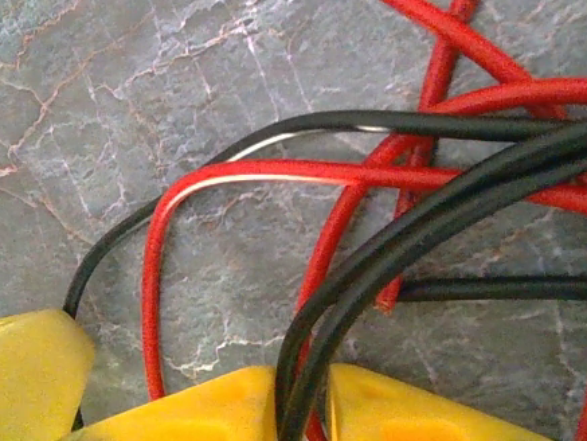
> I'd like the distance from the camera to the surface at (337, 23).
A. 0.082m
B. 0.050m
A. 0.082m
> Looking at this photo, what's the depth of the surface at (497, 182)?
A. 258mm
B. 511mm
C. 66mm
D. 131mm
C. 66mm
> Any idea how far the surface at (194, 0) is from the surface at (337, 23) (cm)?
3.0cm
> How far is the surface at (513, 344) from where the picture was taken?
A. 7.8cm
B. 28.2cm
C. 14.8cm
A. 7.8cm
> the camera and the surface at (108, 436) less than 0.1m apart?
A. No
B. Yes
B. Yes
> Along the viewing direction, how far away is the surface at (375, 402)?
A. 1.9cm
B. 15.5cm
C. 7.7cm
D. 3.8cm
C. 7.7cm
